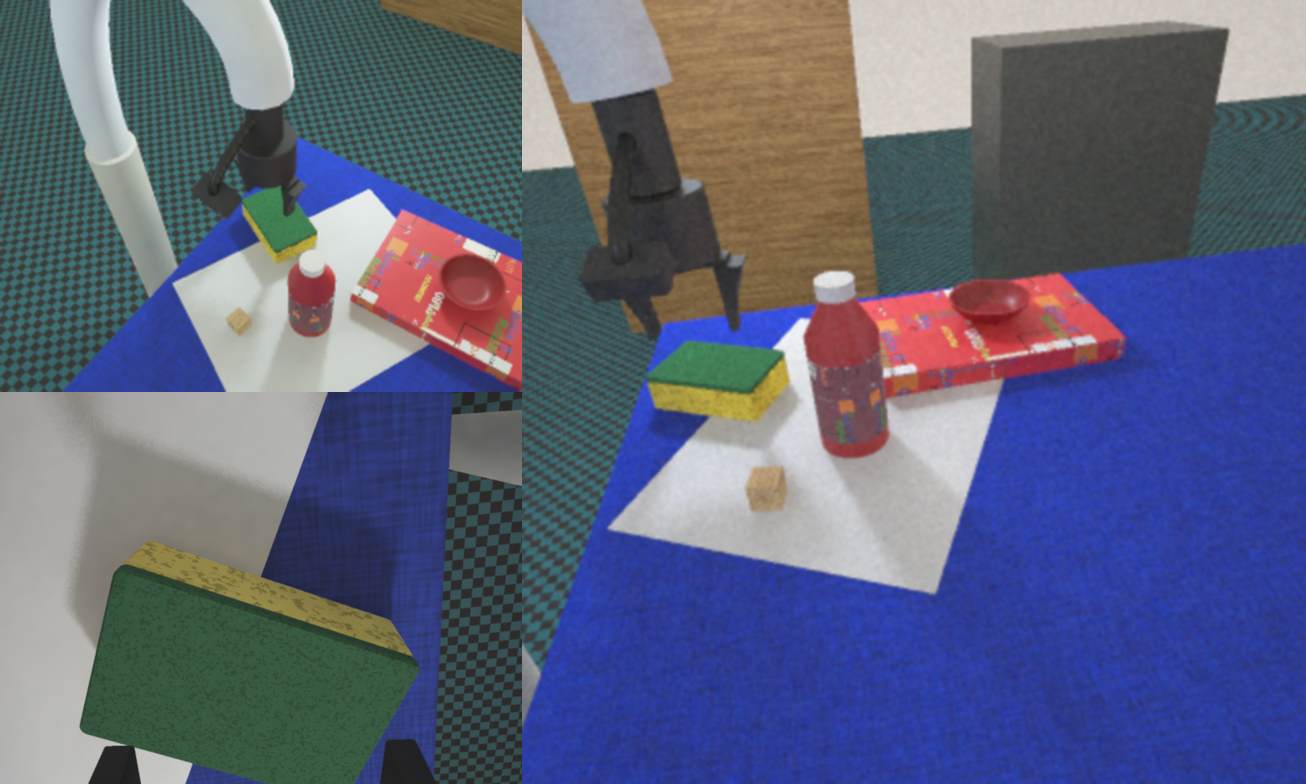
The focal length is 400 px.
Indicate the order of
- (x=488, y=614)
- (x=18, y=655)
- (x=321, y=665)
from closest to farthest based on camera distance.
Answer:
(x=321, y=665) → (x=18, y=655) → (x=488, y=614)

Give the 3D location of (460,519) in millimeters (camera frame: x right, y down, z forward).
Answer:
(420, -143, 844)

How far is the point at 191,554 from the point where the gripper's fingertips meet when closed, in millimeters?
87

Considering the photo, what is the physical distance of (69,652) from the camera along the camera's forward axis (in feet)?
0.61

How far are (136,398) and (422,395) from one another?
0.10m

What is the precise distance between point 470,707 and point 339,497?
105.2 cm

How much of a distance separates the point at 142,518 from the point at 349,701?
107mm

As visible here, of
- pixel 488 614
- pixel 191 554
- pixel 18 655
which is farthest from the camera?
pixel 488 614

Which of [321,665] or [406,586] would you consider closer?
[321,665]

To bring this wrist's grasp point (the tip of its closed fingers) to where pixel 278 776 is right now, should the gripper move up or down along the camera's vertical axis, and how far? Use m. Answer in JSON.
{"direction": "down", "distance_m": 0.027}

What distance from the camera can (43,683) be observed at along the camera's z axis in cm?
19.2

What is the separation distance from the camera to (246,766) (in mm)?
161

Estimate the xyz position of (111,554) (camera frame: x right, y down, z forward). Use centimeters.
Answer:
(-6.2, -1.4, 16.8)

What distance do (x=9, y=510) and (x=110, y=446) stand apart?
0.05 m

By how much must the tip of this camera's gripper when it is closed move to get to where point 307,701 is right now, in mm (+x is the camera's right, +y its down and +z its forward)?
(17, -7, 39)

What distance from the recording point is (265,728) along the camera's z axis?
0.504ft

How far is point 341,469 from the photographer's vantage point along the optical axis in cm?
15.4

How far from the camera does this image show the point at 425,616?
176 millimetres

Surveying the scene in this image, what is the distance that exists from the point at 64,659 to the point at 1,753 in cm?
7.2

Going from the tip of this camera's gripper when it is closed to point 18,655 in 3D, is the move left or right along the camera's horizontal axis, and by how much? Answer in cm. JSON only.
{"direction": "left", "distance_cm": 11.2}

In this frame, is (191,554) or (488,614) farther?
(488,614)

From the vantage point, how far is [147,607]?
0.14m

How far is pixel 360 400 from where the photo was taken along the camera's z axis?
0.14 meters

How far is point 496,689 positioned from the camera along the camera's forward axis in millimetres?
998

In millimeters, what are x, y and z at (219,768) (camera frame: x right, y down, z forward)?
(-17, 72, 161)

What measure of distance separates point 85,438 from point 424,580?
0.15 m
